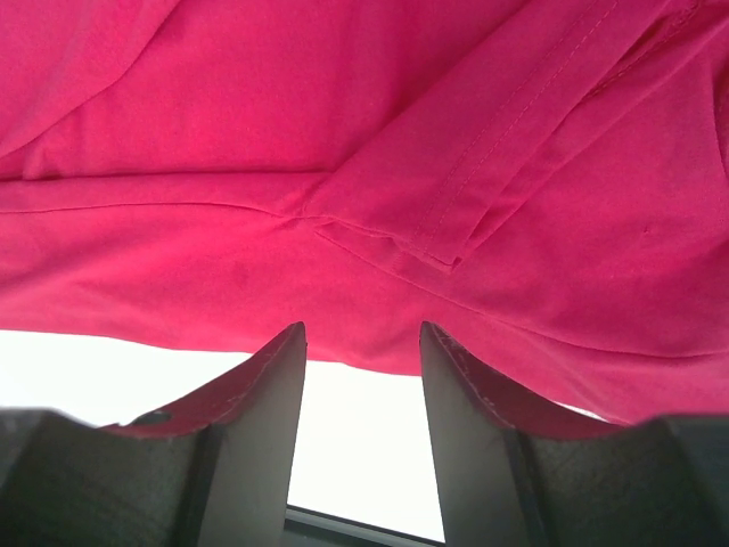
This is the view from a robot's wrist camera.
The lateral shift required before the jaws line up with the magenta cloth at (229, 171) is 7 cm left.
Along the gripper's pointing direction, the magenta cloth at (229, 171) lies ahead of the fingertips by 10 cm.
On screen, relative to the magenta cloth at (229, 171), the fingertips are lower.
